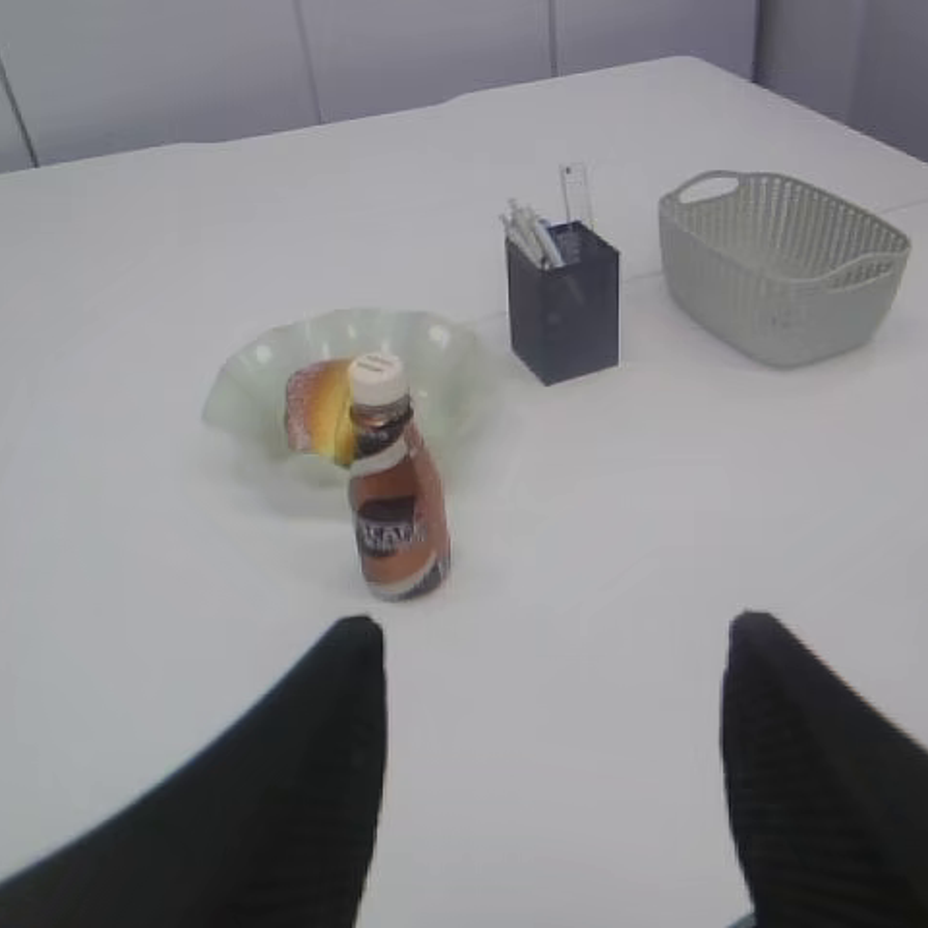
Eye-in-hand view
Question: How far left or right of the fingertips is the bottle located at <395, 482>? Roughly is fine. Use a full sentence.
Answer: The off-center distance of the bottle located at <395, 482> from the gripper centerline is 9 cm to the left.

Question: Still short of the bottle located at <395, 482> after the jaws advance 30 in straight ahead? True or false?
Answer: False

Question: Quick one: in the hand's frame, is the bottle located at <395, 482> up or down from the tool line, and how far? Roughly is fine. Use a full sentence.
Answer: The gripper's vertical error to the bottle located at <395, 482>, expressed in its own frame, is 15 cm down.

